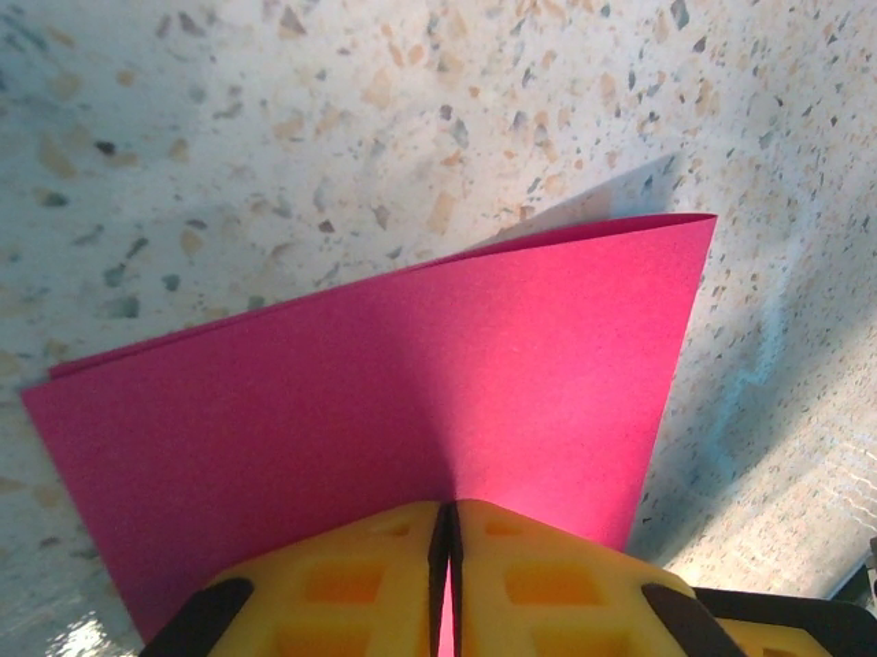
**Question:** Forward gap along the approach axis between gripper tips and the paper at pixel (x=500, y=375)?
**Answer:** 0.007 m

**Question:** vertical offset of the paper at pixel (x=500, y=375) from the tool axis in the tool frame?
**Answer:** up 0.026 m

